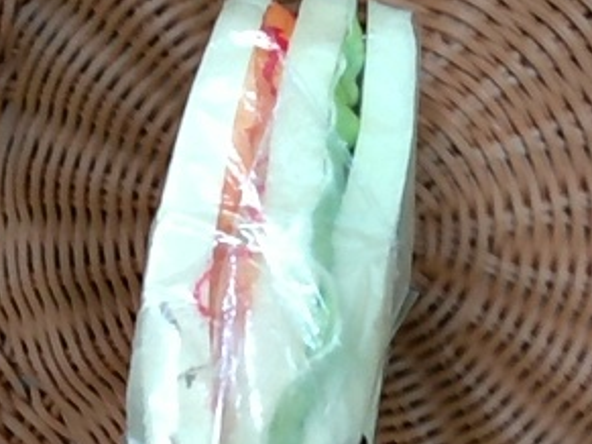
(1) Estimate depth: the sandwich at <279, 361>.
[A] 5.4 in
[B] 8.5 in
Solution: A
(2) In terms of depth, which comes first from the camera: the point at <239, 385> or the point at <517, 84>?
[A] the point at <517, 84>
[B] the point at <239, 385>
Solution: B
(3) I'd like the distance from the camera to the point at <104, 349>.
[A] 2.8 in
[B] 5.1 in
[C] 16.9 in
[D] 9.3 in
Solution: D
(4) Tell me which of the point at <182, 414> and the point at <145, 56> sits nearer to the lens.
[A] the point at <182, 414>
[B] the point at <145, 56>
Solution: A
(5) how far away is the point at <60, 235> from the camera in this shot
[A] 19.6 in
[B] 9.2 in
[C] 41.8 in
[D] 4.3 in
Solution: B
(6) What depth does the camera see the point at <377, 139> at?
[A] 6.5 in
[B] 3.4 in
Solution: A
